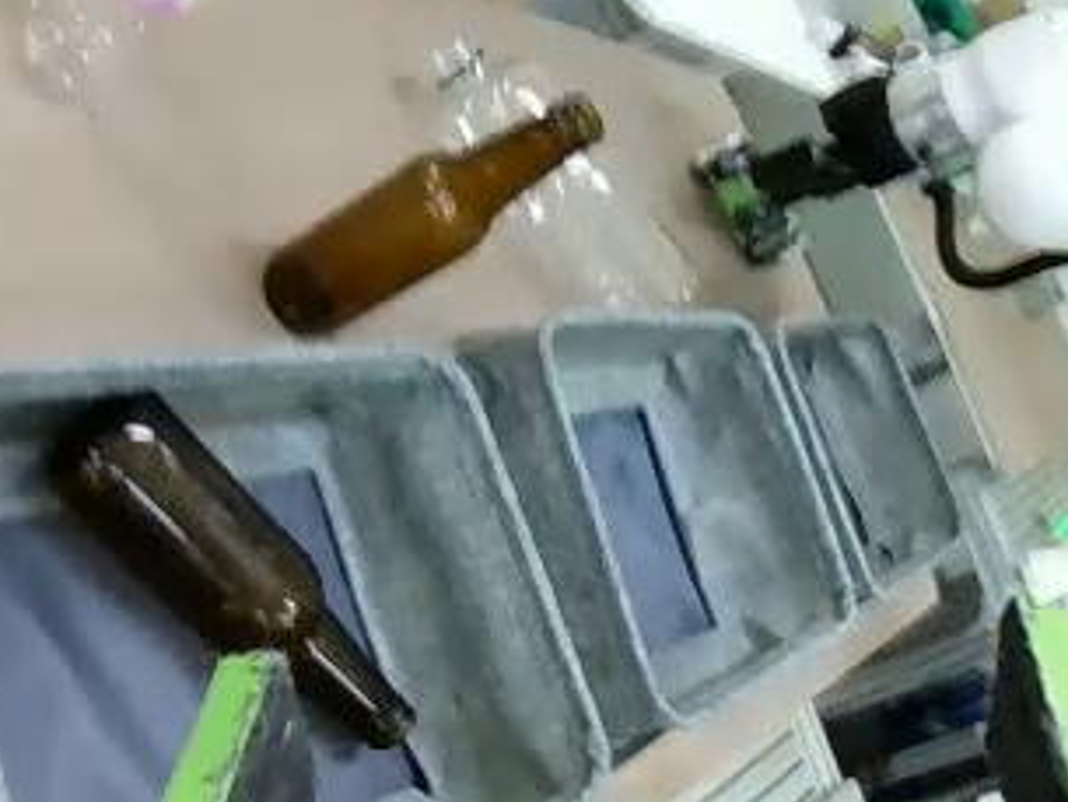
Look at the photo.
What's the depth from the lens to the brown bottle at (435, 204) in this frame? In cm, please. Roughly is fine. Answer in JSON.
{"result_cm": 57}
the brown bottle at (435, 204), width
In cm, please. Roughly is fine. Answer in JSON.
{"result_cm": 5}
